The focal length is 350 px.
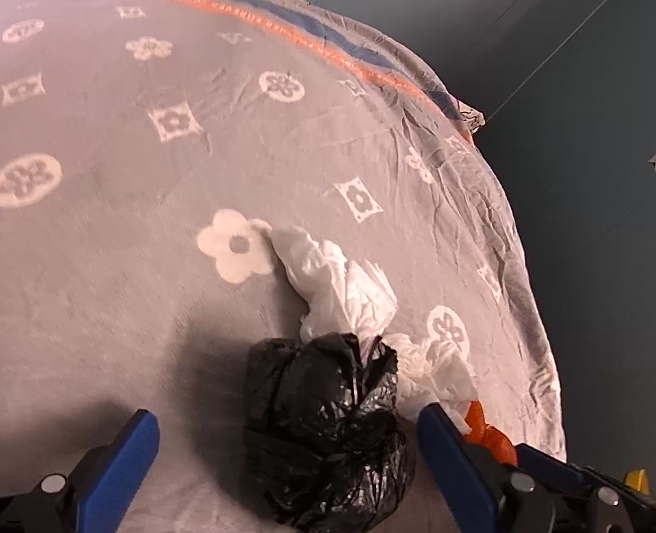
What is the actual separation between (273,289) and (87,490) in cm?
13.5

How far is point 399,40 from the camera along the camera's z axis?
1.183 metres

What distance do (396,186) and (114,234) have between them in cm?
23.6

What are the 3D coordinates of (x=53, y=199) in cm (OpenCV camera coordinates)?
(-13.9, -4.1, 13.6)

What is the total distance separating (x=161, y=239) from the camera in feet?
0.524

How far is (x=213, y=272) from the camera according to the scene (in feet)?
0.545

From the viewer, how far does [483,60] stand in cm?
117.1

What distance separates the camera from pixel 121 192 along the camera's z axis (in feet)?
0.531

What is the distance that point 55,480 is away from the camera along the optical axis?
54 mm

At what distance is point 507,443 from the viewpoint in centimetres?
15.4

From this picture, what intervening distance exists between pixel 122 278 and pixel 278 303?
7.9 centimetres

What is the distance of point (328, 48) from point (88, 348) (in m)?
0.519

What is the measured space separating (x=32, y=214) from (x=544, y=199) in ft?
3.766

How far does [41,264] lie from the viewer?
117 millimetres

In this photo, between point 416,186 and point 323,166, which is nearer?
point 323,166

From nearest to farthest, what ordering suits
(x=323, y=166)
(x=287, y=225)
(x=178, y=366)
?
1. (x=178, y=366)
2. (x=287, y=225)
3. (x=323, y=166)

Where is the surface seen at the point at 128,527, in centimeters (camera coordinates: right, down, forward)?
(-6.8, 8.9, 7.9)

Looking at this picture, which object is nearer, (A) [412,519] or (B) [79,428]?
(B) [79,428]

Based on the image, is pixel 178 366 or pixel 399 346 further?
pixel 399 346

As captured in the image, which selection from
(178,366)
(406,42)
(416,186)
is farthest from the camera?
(406,42)

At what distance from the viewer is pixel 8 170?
0.418 ft

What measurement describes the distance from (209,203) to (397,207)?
16.1 centimetres

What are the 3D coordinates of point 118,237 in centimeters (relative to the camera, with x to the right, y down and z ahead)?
(-10.1, -1.7, 14.7)
